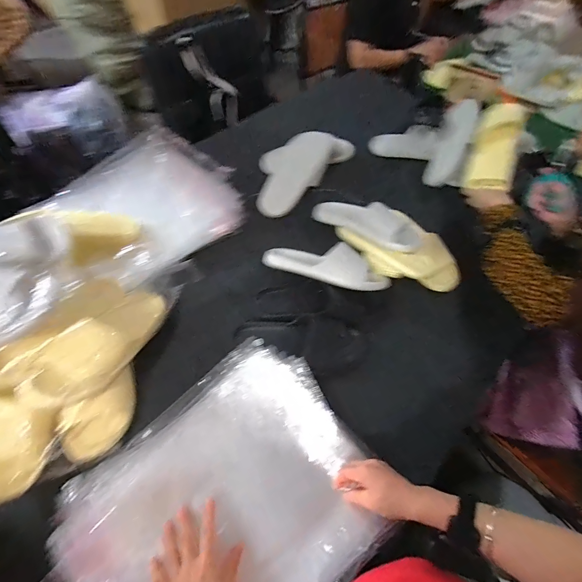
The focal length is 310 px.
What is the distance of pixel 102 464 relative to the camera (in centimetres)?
45.9

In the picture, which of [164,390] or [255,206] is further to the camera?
[255,206]

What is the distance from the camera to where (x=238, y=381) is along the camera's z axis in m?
0.54

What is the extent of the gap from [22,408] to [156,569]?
11.61 inches

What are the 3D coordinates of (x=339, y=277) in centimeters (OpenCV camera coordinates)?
(9.7, -2.8, 63.3)

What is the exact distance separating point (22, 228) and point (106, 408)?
1.094 ft

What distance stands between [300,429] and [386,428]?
16.8cm

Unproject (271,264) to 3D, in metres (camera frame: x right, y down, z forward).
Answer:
(-0.042, -0.056, 0.677)

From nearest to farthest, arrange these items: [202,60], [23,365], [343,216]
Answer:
[23,365] < [343,216] < [202,60]

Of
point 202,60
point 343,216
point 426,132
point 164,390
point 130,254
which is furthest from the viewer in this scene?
point 202,60

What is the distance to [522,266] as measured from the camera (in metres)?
0.66

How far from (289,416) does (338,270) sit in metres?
0.29

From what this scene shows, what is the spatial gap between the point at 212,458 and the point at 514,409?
820 mm

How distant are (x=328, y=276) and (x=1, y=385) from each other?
55.9cm

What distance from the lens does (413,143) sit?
0.99 meters

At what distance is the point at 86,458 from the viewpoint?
0.49m

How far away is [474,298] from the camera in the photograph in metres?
0.83

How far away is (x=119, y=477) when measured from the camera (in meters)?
0.46

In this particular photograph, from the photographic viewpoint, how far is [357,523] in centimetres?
46.0

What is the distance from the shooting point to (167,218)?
73.4 cm

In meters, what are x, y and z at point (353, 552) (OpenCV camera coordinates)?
(0.087, 0.365, 0.439)

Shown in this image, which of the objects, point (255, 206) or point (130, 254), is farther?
point (255, 206)

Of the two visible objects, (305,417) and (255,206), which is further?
(255,206)
